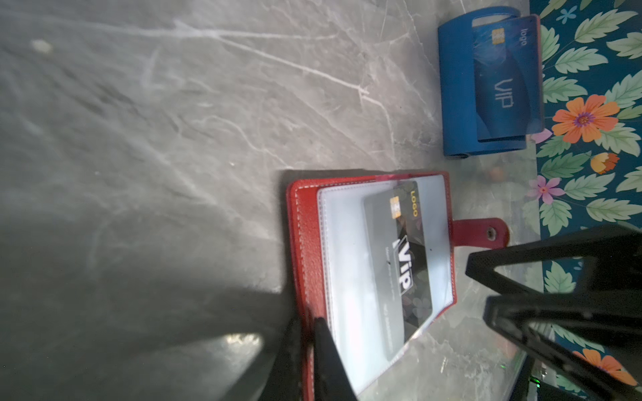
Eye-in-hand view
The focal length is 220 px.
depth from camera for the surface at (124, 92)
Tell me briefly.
6.5 centimeters from the camera.
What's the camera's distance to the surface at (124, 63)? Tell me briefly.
Estimated at 6.5 centimeters.
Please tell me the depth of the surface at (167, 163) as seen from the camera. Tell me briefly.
Depth: 7.1 centimeters.
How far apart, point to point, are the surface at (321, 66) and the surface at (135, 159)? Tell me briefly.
Somewhere around 8.9 centimeters.
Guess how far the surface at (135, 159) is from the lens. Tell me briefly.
Somewhere near 6.6 centimeters.
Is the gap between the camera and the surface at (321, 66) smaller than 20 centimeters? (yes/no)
yes
